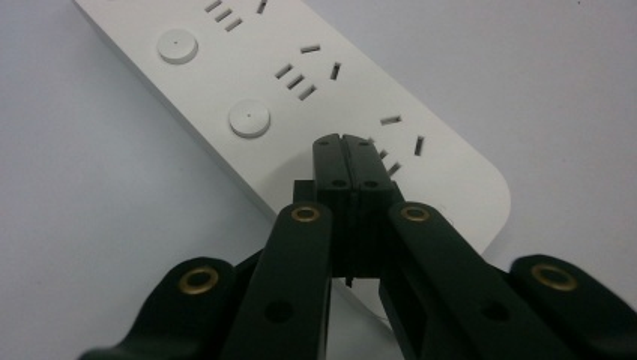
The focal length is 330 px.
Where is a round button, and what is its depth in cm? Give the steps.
Location: (178, 47)
Edges: (164, 59), (190, 34)
Apparent size = √((190 - 164)² + (59 - 34)²) = 36 px
Real size ≈ 1.4 cm
Distance = focal length × real size / apparent size = 330 × 1.4 / 36 = 12.8 cm
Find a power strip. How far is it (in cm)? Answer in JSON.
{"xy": [266, 81], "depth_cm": 12.1}
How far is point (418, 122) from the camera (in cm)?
12.1
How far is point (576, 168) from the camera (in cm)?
15.0
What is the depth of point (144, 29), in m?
0.12
